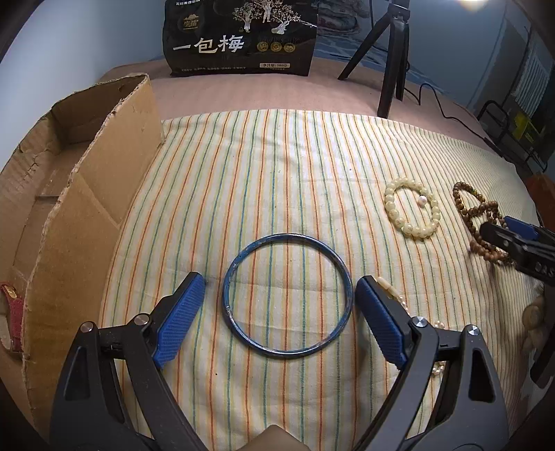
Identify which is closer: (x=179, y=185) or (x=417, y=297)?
(x=417, y=297)

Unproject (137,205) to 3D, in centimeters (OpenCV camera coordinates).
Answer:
(-9.8, -1.0, 12.7)

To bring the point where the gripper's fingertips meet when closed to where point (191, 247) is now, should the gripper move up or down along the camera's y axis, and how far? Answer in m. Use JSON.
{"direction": "up", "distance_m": 0.018}

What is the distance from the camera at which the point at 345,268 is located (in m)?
0.116

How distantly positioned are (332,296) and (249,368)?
58 mm

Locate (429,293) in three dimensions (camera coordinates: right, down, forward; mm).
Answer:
(99, 49, 109)

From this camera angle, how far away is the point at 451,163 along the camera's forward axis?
190mm

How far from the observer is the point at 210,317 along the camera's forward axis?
0.317ft

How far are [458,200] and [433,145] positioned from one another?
0.098 meters

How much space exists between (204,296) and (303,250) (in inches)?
2.38

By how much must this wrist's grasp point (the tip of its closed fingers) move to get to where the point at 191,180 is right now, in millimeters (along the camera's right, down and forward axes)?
(-62, -62, 11)

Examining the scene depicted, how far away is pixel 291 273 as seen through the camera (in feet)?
0.371

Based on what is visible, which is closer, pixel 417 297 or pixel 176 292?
pixel 176 292

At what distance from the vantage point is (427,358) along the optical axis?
0.046 metres

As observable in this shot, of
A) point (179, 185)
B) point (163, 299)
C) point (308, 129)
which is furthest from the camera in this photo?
point (308, 129)

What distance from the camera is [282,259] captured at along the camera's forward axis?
0.117 metres

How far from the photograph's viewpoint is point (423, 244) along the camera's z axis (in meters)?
0.129

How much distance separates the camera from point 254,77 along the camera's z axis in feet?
0.848

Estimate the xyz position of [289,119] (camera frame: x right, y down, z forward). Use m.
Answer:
(0.011, -0.096, 0.191)

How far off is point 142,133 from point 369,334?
0.192 m

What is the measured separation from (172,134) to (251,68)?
186 mm

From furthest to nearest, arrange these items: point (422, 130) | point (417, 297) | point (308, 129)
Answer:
point (422, 130)
point (308, 129)
point (417, 297)

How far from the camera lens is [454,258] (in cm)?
12.3

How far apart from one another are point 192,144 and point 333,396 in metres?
0.201

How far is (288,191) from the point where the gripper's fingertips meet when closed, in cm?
5.5

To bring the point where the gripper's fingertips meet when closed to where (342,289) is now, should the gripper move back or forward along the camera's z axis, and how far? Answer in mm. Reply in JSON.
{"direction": "back", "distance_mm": 21}
